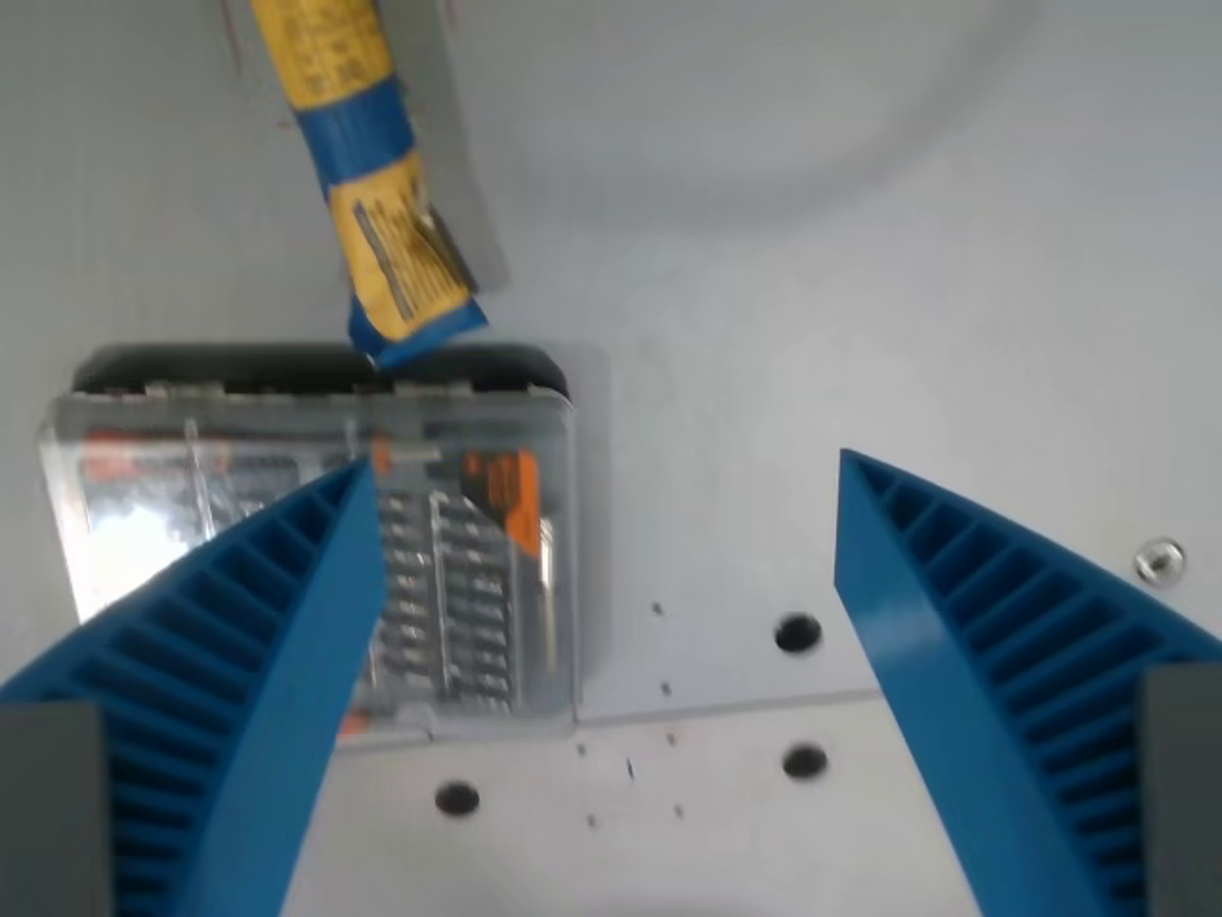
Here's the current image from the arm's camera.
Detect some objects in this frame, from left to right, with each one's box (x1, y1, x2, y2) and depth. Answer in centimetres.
clear plastic toolbox: [40, 371, 577, 743], 40.8 cm
yellow blue tube package: [252, 0, 487, 367], 31.5 cm

